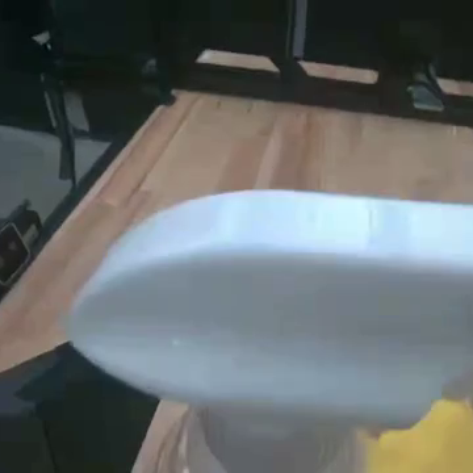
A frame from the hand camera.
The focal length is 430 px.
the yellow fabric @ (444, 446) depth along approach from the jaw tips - 115 millimeters
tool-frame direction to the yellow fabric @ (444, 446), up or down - Down
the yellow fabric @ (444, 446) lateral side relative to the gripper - Right
